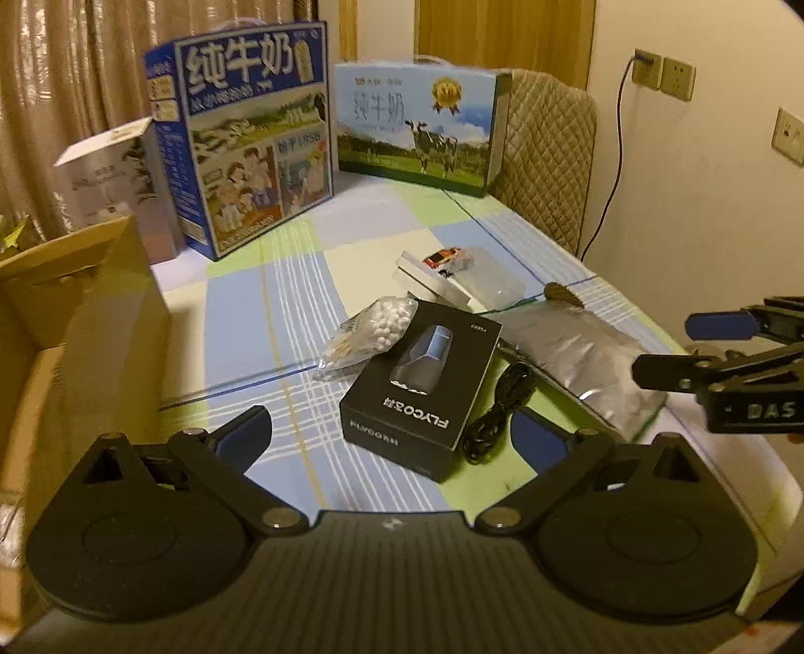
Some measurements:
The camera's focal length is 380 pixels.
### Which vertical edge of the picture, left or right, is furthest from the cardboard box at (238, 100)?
Right

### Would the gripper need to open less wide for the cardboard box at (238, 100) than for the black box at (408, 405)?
No

